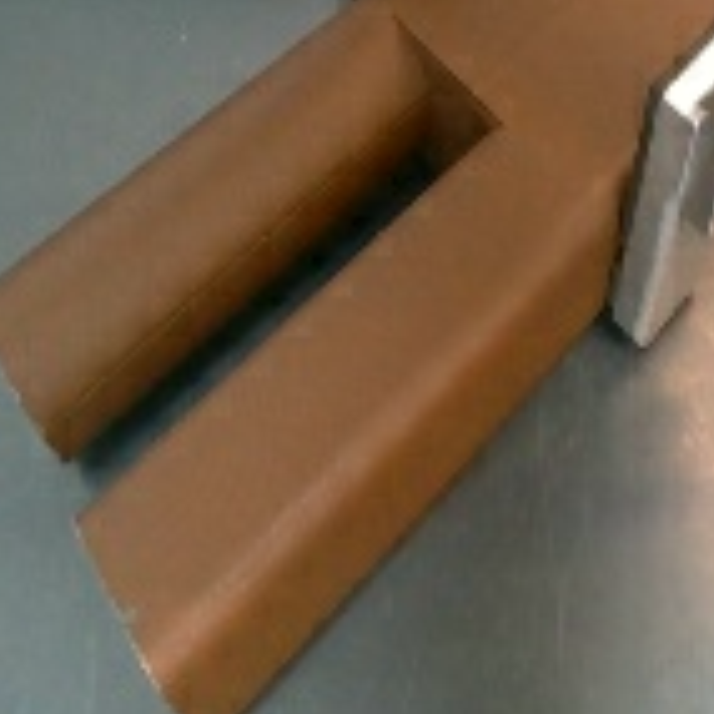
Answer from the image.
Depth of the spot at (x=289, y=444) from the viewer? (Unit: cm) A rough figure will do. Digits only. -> 12
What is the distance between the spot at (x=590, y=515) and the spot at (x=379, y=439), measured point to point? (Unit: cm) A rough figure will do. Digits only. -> 4
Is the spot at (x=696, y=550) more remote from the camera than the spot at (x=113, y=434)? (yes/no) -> no
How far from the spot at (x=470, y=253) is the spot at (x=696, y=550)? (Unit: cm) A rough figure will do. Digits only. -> 5
